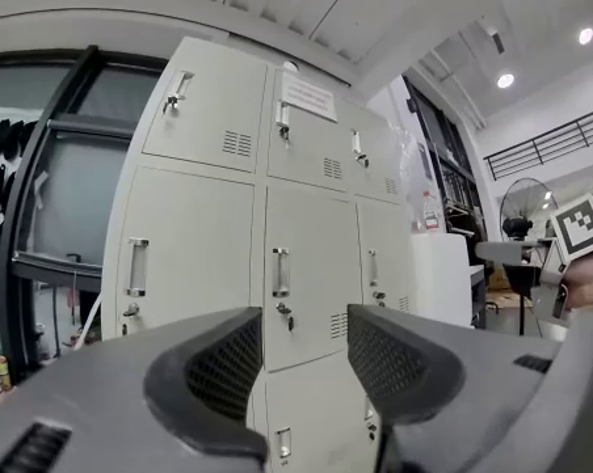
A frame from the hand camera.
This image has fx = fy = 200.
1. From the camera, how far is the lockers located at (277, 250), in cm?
About 45.2 cm.
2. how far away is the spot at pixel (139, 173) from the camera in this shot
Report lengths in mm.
Looks like 331 mm.
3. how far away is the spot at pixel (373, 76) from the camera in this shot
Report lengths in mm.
The camera is 1234 mm from the spot at pixel (373, 76).
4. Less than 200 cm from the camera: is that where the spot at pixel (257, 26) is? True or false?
true
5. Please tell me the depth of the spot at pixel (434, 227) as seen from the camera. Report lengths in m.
About 0.825 m from the camera.
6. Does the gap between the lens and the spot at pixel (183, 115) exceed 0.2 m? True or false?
true
